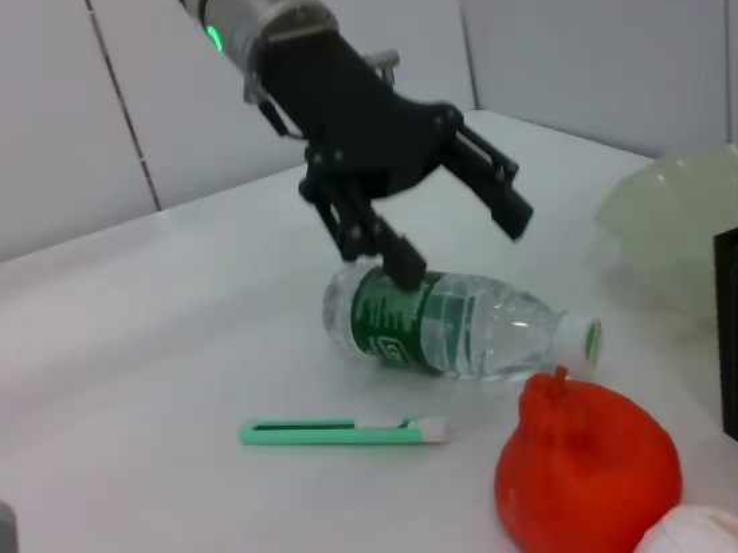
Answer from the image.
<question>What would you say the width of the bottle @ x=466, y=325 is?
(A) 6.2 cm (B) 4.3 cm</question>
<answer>A</answer>
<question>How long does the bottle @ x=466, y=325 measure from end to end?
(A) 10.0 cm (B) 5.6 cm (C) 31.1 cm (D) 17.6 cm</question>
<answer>D</answer>
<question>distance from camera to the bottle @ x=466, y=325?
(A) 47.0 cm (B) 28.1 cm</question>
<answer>A</answer>
